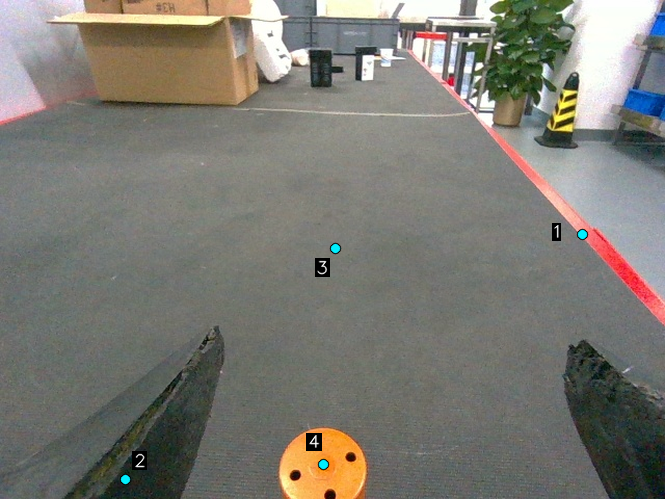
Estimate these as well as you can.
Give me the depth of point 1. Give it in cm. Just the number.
62.9

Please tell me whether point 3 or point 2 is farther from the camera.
point 3

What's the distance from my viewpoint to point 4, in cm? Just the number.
22.1

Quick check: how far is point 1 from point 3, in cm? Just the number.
38.4

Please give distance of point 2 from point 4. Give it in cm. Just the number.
18.0

